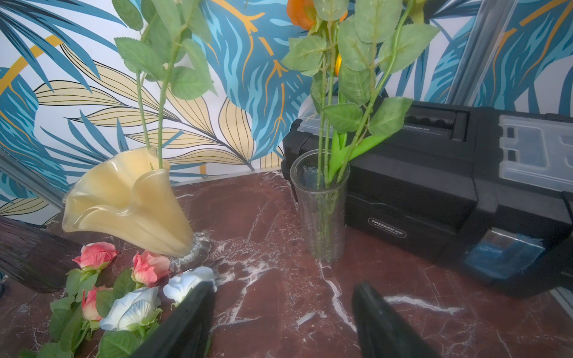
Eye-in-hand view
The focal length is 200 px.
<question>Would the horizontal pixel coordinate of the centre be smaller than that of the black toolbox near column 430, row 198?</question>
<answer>Yes</answer>
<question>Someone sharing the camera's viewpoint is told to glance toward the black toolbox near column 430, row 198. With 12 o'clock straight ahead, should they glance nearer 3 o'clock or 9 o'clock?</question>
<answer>3 o'clock</answer>
